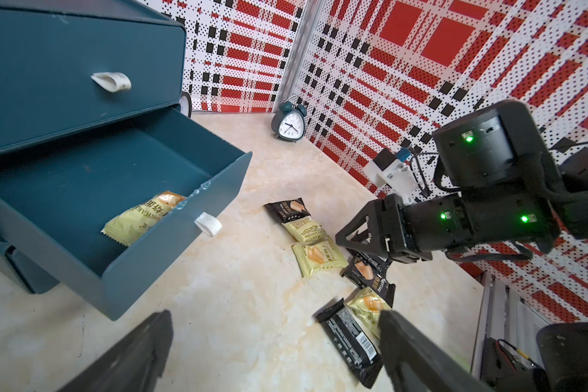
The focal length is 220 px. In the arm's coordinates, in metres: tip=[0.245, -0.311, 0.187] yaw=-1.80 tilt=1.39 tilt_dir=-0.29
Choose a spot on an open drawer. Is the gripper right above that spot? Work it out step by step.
Open drawer: pixel (172, 248)
Spot straight below the gripper: below the picture
Gap right in the picture: about -0.065 m
Gap up in the picture: about 0.081 m
Picture right, in the arm's axes = (cos(yaw), sin(yaw)) = (cos(-1.80), sin(-1.80)) = (-0.227, -0.974)
Picture up, in the arm's axes = (-sin(yaw), cos(yaw)) = (0.974, -0.227)
Move = gap right * picture right + gap up * picture up = -0.065 * (-0.227, -0.974) + 0.081 * (0.974, -0.227) = (0.094, 0.045) m
New position = tip + move = (0.245, -0.311) + (0.094, 0.045) = (0.339, -0.266) m
Distance to move = sqrt(0.094^2 + 0.045^2) = 0.104 m
Lined up (within 0.02 m)? 0.104 >= 0.02, so no
